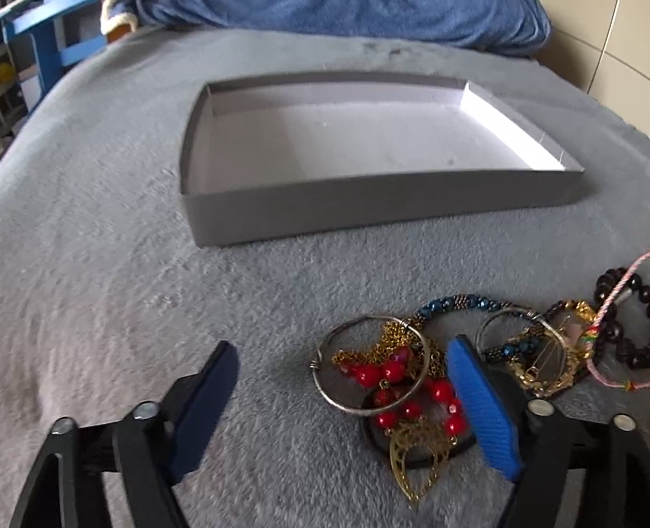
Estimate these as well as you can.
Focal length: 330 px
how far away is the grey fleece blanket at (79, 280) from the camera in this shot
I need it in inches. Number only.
5.8
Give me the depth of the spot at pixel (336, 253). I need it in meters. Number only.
0.170
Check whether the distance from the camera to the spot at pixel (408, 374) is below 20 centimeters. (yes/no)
yes
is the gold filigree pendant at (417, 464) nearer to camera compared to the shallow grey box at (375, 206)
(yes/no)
yes
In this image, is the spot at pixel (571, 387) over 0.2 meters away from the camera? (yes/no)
no
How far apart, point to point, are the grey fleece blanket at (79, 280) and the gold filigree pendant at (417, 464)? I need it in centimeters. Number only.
19.1
